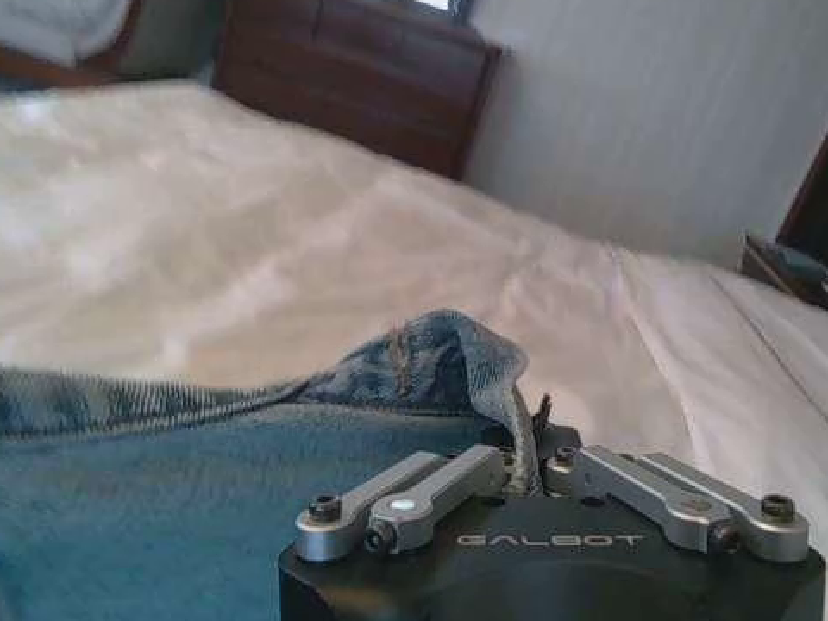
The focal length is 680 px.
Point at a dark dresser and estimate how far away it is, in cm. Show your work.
Position in the image: (338, 61)
Edges: (226, 22), (482, 110)
Span in the image = sqrt((482 - 226)^2 + (110 - 22)^2) = 271 px
Real span ≈ 111.6 cm
Depth = focal length * real span / span in the image = 680 * 111.6 / 271 = 280.0 cm
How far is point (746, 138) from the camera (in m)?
3.218
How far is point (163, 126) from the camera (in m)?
1.130
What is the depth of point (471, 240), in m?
1.169
